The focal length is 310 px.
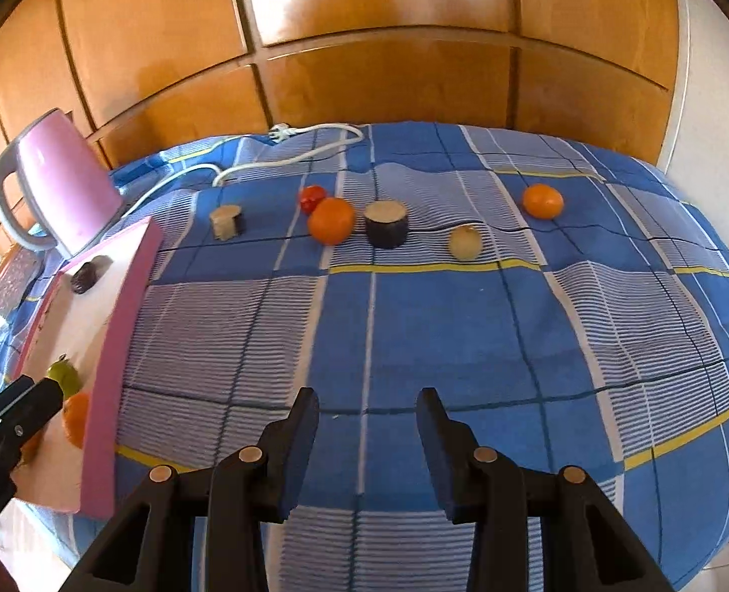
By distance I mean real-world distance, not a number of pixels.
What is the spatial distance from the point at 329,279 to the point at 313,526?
160 mm

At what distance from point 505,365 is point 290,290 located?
151mm

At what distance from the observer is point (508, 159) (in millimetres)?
323

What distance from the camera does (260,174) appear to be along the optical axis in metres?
0.33

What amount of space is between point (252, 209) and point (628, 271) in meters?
0.36

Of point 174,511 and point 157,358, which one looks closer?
point 174,511

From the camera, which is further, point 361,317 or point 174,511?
point 361,317

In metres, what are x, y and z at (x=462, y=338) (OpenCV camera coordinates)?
(0.057, 0.025, 0.174)

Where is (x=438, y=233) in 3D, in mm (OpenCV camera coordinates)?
(60, -51, 244)

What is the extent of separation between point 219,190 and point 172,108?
0.27 metres

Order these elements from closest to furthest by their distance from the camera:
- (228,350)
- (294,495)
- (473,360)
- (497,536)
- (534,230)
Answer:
(497,536) < (294,495) < (473,360) < (228,350) < (534,230)

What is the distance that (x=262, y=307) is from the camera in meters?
0.21

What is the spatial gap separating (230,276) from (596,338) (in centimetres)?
27.4

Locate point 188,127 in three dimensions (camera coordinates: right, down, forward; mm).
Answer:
(-304, -297, 412)

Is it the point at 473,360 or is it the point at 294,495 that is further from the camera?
the point at 473,360

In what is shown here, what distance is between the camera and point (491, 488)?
58mm

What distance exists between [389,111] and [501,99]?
18.2 centimetres

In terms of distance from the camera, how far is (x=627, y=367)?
5.39 inches

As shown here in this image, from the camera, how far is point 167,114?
1.267ft

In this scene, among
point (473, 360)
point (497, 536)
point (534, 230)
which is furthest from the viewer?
point (534, 230)

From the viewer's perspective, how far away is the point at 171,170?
1.446 feet

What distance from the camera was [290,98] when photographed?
1.306 ft

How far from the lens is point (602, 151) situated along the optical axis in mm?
354
